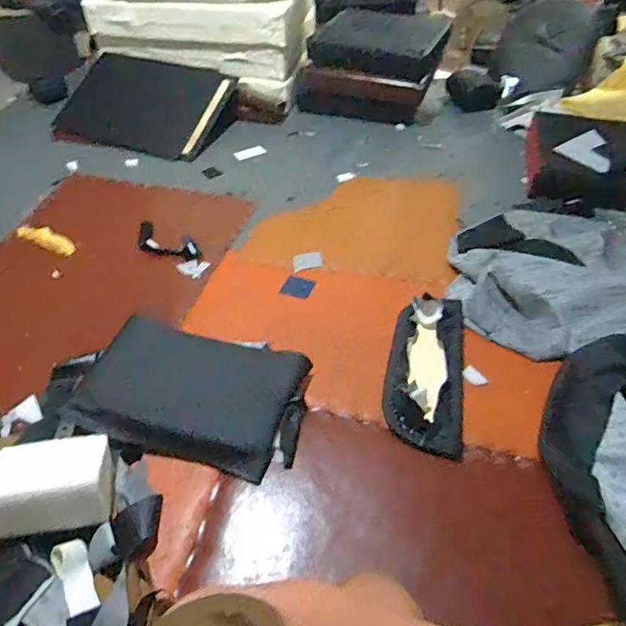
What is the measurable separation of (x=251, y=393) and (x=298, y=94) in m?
1.371

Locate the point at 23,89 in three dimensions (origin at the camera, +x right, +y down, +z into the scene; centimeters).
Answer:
(-130.2, -100.6, 224.2)

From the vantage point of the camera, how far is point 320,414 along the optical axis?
1.058 meters

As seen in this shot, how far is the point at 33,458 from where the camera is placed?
34.18 inches

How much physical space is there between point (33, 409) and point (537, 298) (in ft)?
3.898

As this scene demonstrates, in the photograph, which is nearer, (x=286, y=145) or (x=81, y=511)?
(x=81, y=511)

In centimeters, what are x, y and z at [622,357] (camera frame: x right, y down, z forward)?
(69.5, 9.9, 111.7)

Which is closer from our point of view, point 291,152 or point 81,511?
point 81,511

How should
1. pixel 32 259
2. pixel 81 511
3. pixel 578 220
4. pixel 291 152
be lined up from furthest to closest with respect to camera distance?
pixel 291 152
pixel 578 220
pixel 32 259
pixel 81 511

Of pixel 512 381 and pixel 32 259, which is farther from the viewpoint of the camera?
pixel 32 259

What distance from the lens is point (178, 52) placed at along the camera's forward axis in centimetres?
198.8

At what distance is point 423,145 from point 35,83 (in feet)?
6.286

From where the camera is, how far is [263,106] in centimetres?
194.0

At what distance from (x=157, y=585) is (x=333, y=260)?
3.825ft

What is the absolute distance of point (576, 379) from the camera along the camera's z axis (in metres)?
1.072

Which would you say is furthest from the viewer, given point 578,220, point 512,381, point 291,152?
point 291,152

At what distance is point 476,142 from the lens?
182.7 centimetres

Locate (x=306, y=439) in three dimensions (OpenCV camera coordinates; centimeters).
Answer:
(-1.3, 25.5, 100.5)

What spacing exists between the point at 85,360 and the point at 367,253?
979 millimetres

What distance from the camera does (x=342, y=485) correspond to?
95.1 cm

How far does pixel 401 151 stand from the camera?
1.888 m

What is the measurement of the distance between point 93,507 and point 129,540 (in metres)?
0.087

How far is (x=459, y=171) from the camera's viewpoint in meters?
1.819
